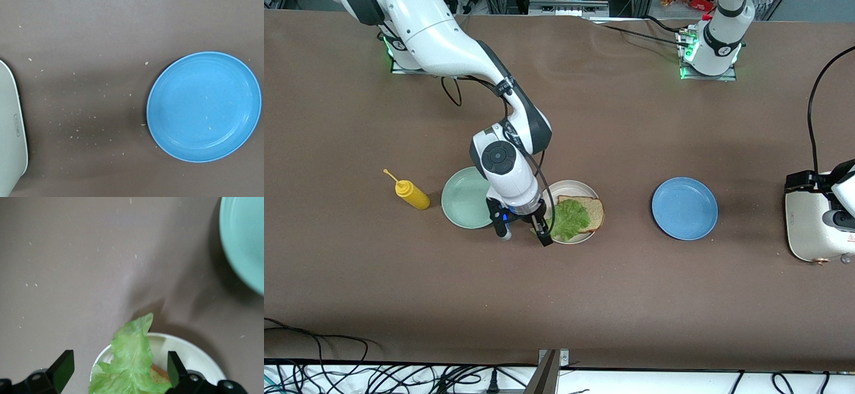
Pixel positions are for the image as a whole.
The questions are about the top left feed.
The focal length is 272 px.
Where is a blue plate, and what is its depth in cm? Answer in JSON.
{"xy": [205, 106], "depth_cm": 48.0}
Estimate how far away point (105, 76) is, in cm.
46.8
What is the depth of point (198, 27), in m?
0.45
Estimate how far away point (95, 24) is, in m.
0.44
